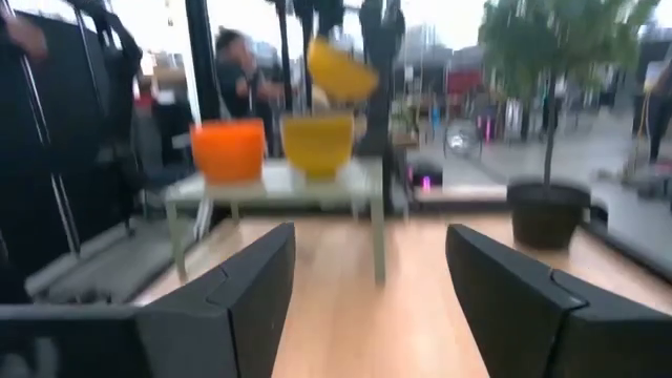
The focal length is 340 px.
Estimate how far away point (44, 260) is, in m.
1.878
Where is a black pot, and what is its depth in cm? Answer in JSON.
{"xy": [549, 208], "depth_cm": 57.1}
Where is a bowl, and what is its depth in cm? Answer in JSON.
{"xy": [227, 141], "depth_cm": 56.0}
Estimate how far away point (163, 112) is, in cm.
227.4
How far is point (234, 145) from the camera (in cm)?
56.5
